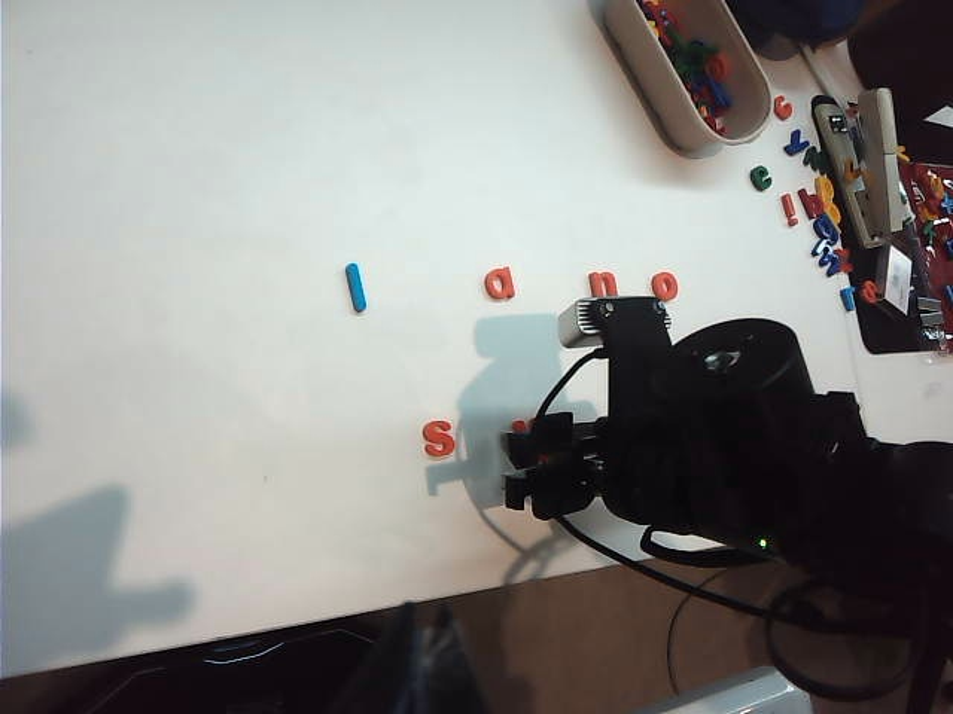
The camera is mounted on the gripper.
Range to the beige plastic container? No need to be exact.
The camera is 621 mm from the beige plastic container.
